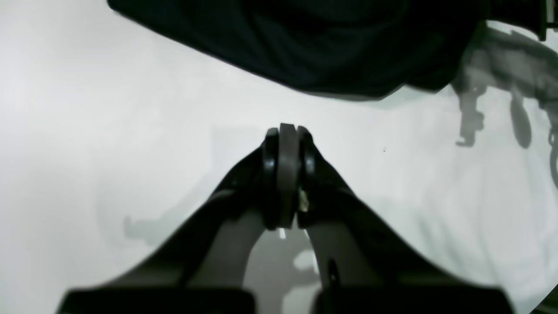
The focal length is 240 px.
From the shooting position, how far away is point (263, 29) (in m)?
0.204

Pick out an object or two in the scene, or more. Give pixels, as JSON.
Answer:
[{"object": "t-shirt", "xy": [327, 43]}]

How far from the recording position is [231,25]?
20.4cm

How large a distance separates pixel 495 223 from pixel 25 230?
1.273 ft

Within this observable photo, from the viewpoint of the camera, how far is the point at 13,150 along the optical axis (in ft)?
0.628

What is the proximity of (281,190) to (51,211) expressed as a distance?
0.682 ft

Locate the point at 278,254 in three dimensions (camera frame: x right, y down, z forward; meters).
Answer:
(-0.004, 0.076, 0.191)

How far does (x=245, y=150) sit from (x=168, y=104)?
7.8cm

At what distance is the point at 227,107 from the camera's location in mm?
203

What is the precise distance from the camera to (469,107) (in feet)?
0.698

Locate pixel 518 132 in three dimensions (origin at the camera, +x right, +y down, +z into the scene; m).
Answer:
(0.213, -0.025, 0.211)

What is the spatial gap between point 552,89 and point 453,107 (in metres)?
0.096

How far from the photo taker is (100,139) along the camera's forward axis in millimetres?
196

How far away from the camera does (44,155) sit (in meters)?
0.193

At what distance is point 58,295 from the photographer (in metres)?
0.180
